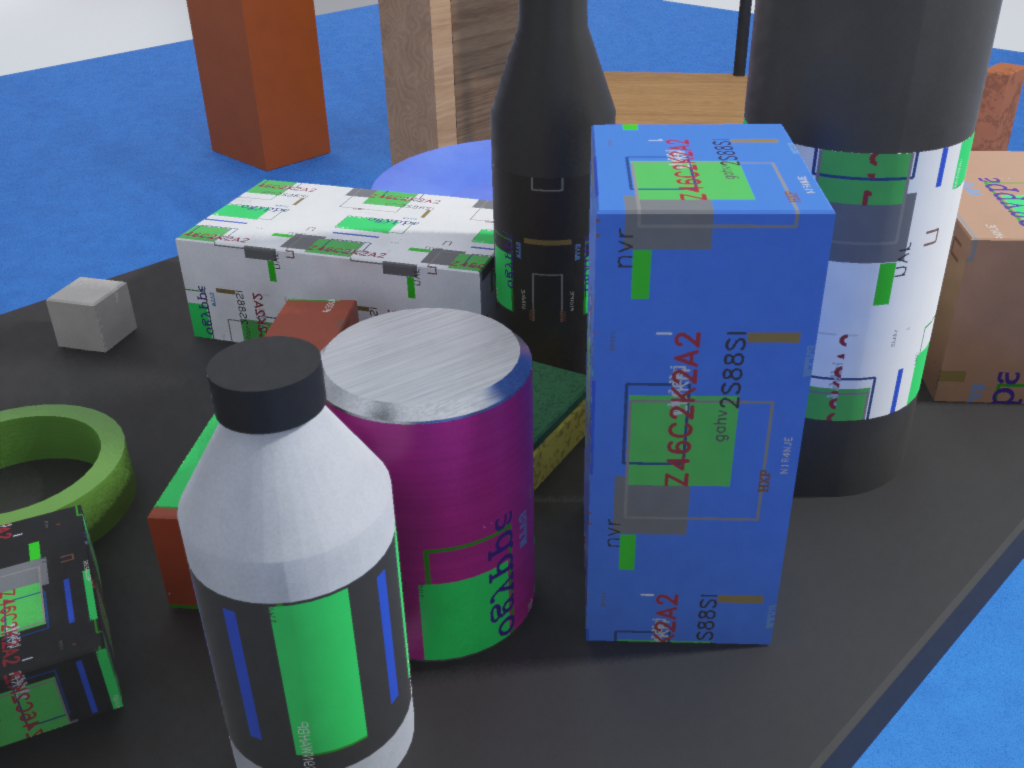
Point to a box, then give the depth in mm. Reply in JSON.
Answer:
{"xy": [335, 255], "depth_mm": 533}

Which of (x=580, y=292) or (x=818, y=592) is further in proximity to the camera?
(x=580, y=292)

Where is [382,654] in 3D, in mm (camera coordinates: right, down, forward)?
(-39, 81, 303)

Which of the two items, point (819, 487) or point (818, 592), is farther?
point (819, 487)

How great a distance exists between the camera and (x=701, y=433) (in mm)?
326

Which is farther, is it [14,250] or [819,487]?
[14,250]

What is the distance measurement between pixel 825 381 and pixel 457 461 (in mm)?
178

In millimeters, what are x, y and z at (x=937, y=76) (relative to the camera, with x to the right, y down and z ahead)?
(149, -108, 356)

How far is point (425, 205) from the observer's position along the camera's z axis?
59.3 centimetres

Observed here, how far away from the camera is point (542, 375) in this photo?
48.8 cm

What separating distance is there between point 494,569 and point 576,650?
0.161ft

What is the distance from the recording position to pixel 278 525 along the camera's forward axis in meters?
0.27

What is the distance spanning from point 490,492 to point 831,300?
16.4cm

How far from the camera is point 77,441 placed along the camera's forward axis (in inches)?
18.78

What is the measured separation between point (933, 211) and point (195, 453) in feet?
0.99

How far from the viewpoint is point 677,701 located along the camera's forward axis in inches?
13.80

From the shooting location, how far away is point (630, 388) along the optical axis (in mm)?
319

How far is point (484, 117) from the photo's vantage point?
10.852ft

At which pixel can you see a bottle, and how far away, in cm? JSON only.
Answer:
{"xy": [297, 569], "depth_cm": 26.9}
